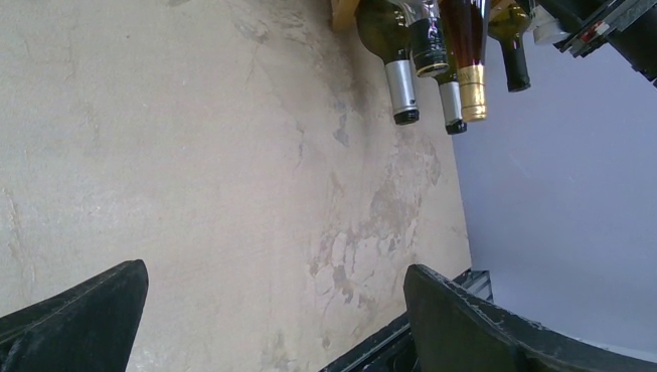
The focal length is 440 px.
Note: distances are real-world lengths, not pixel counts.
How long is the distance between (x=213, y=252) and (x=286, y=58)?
23.1 centimetres

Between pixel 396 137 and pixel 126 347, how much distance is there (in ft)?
1.85

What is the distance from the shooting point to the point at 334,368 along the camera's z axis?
18.51 inches

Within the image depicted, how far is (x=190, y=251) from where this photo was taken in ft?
1.14

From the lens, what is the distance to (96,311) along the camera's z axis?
4.08 inches

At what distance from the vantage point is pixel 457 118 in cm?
59.3

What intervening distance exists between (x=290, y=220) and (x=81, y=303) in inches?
13.79

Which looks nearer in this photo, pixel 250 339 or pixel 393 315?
pixel 250 339

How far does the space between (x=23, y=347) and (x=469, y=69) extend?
1.706 feet

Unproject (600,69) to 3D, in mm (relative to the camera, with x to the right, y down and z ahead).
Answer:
(426, -183, 718)

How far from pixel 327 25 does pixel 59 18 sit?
1.084ft

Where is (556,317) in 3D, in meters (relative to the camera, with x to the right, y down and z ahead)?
(0.405, 0.235, 0.795)

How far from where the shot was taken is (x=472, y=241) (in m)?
0.87

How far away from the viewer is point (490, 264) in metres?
0.86

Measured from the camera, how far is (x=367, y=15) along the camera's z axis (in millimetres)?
487

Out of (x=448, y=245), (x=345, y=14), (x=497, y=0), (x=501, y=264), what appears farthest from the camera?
(x=501, y=264)

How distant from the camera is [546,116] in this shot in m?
0.77

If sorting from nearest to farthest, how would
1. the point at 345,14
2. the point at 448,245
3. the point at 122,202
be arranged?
the point at 122,202 < the point at 345,14 < the point at 448,245

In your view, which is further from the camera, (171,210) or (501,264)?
(501,264)

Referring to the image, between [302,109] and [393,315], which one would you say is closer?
[302,109]

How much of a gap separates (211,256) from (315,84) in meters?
0.25

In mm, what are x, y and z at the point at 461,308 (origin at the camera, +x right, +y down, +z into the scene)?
(30, 28, 101)

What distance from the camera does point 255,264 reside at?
0.40m
